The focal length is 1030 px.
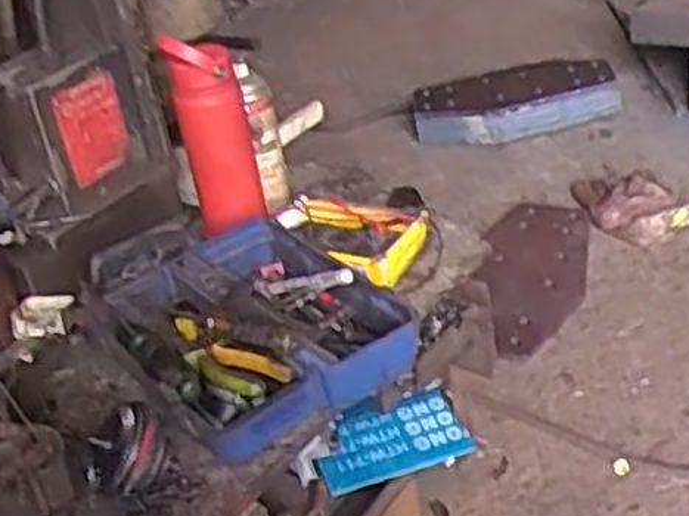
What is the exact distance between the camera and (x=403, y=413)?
122.2cm

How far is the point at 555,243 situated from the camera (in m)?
1.677

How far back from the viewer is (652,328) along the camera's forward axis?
1478 mm

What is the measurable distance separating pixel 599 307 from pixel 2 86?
0.897 meters

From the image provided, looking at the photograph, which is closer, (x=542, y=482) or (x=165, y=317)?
(x=165, y=317)

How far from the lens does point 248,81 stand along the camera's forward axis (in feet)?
3.918

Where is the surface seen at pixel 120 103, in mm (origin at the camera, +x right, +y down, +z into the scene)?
(-257, -177, 1191)

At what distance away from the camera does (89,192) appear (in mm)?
1182

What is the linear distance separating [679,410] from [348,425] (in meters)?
0.455

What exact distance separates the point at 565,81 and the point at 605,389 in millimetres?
823

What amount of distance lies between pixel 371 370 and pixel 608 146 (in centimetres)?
113.1

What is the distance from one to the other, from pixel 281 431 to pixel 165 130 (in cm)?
47.1

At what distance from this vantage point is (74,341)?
3.619 ft

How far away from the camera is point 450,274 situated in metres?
1.138

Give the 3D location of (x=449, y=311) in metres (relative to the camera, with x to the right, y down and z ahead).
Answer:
(0.111, 0.057, 1.088)

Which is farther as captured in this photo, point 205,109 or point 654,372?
point 654,372

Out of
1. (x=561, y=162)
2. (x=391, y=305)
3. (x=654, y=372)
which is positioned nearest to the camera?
(x=391, y=305)

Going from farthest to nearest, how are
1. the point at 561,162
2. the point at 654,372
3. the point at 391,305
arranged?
the point at 561,162 > the point at 654,372 > the point at 391,305

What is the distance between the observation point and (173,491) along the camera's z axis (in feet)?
2.981

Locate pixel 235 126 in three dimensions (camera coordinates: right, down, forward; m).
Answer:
(-0.123, -0.150, 1.172)

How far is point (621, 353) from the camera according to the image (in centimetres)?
144.8

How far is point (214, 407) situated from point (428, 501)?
43.6cm

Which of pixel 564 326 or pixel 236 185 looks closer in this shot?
pixel 236 185
